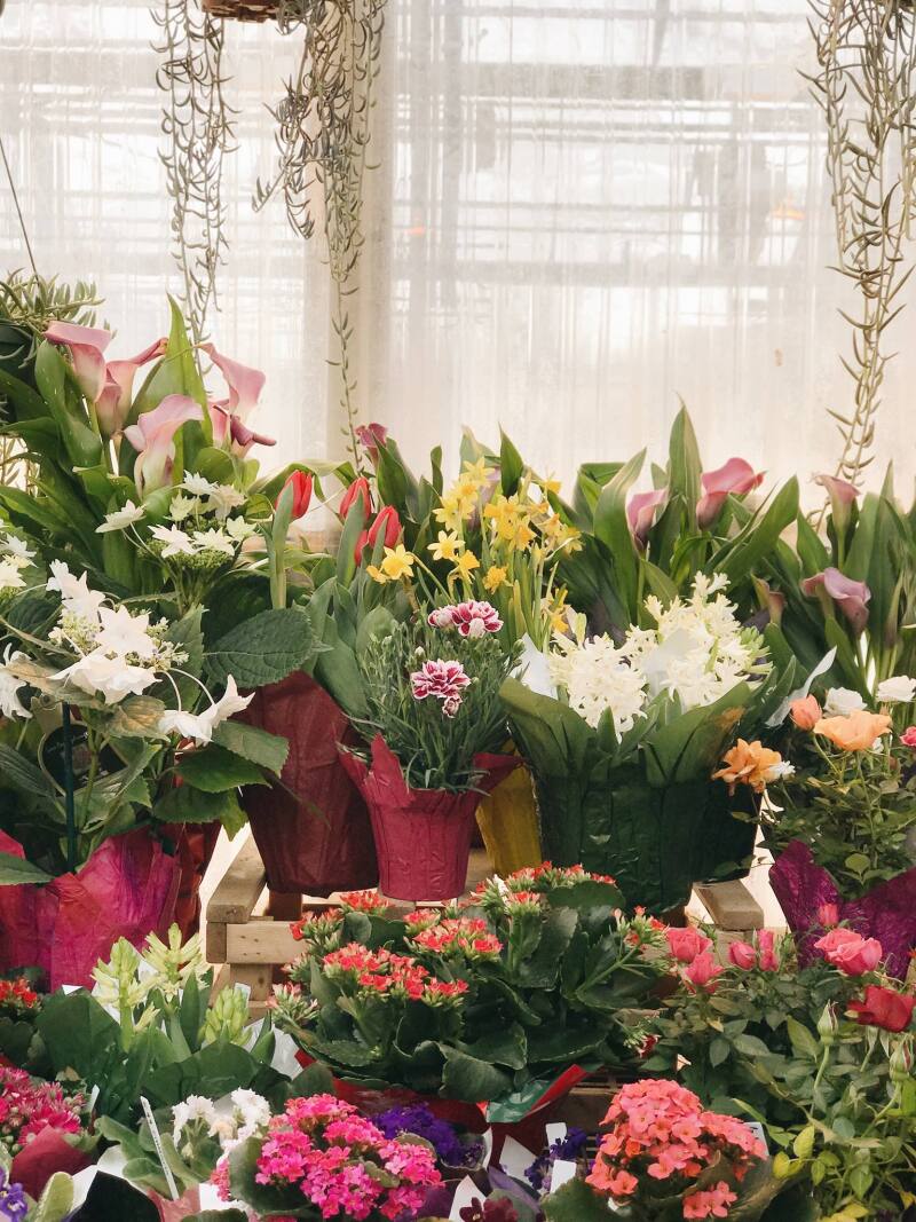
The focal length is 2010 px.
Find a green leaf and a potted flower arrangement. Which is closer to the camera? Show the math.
Green leaf: pixel (262, 648), depth ≈ 160.3 cm
Potted flower arrangement: pixel (476, 991), depth ≈ 133.1 cm
Comparison: 133.1 < 160.3
Closer: potted flower arrangement
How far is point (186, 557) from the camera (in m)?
1.57
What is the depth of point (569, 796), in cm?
157.9
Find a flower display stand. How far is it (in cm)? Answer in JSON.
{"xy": [275, 945], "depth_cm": 161.1}
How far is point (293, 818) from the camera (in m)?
1.67
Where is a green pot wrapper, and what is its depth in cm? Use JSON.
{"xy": [644, 788], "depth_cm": 157.3}
